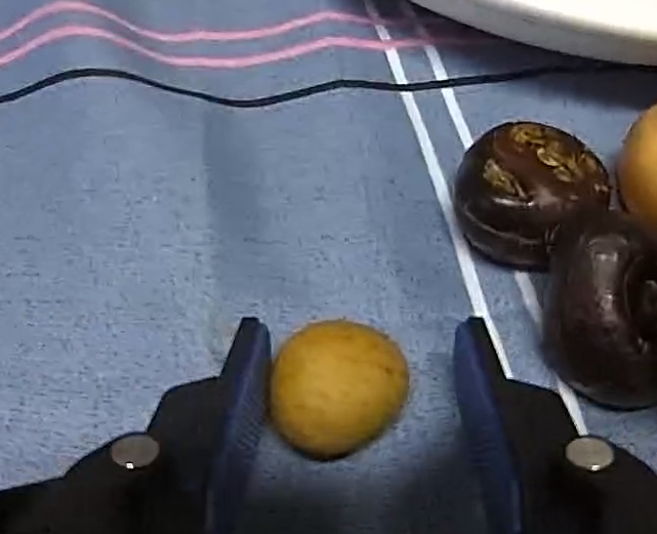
How far into the scene is the spot at pixel (460,284), counting from the camera (centimetres)? Number only.
15.2
How far into the scene is the spot at pixel (545,235), counting from the camera (centimetres)? Number only.
14.3
How far into the scene is the spot at pixel (518,243), counting from the camera (centimetres)? Number only.
14.6
How far into the scene is the spot at pixel (609,415), counting from the camera (centimetres)? Number only.
13.2
How far into the scene is the spot at pixel (345,77), counting from the camera (centimetres)? Number only.
18.9
How far into the scene is the spot at pixel (590,240), counting from the camera (centimetres)? Number only.
13.0
Is it more than 40 centimetres from the camera to the spot at pixel (357,8)?
no
